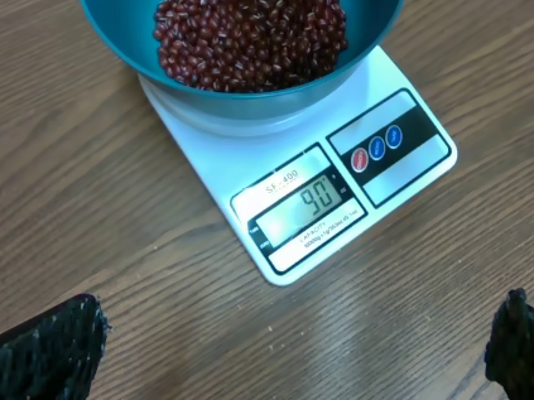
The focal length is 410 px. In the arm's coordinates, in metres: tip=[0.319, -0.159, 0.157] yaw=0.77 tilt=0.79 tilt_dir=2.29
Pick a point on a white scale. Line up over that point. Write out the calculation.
White scale: pixel (229, 153)
Spot straight below the gripper: (288, 316)
Gap right in the image ≈ -0.040 m
Gap up in the image ≈ 0.096 m
Image right, in the arm's axes = (cos(yaw), sin(yaw)) = (cos(0.77), sin(0.77)) = (0.718, 0.696)
Image up, in the arm's axes = (-sin(yaw), cos(yaw)) = (-0.696, 0.718)
Move = gap right × image right + gap up × image up = -0.040 × (0.718, 0.696) + 0.096 × (-0.696, 0.718) = (-0.096, 0.041) m
New position = tip + move = (0.319, -0.159) + (-0.096, 0.041) = (0.223, -0.118) m
Length of the move = √((-0.096)² + 0.041²) = 0.104 m
Lined up to begin with (within 0.02 m)? 0.104 ≥ 0.02, so no
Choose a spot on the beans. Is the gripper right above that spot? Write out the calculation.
Beans: pixel (253, 15)
Spot straight below the gripper: (288, 316)
Gap right in the image ≈ -0.027 m
Gap up in the image ≈ 0.175 m
Image right, in the arm's axes = (cos(yaw), sin(yaw)) = (cos(0.77), sin(0.77)) = (0.718, 0.696)
Image up, in the arm's axes = (-sin(yaw), cos(yaw)) = (-0.696, 0.718)
Move = gap right × image right + gap up × image up = -0.027 × (0.718, 0.696) + 0.175 × (-0.696, 0.718) = (-0.141, 0.107) m
New position = tip + move = (0.319, -0.159) + (-0.141, 0.107) = (0.178, -0.052) m
Length of the move = √((-0.141)² + 0.107²) = 0.177 m
Lined up (within 0.02 m)? 0.177 ≥ 0.02, so no
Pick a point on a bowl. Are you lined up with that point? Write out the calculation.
Bowl: pixel (115, 9)
Spot straight below the gripper: (288, 316)
Gap right in the image ≈ -0.097 m
Gap up in the image ≈ 0.154 m
Image right, in the arm's axes = (cos(yaw), sin(yaw)) = (cos(0.77), sin(0.77)) = (0.718, 0.696)
Image up, in the arm's axes = (-sin(yaw), cos(yaw)) = (-0.696, 0.718)
Move = gap right × image right + gap up × image up = -0.097 × (0.718, 0.696) + 0.154 × (-0.696, 0.718) = (-0.177, 0.043) m
New position = tip + move = (0.319, -0.159) + (-0.177, 0.043) = (0.142, -0.116) m
Length of the move = √((-0.177)² + 0.043²) = 0.182 m
Lined up (within 0.02 m)? 0.182 ≥ 0.02, so no
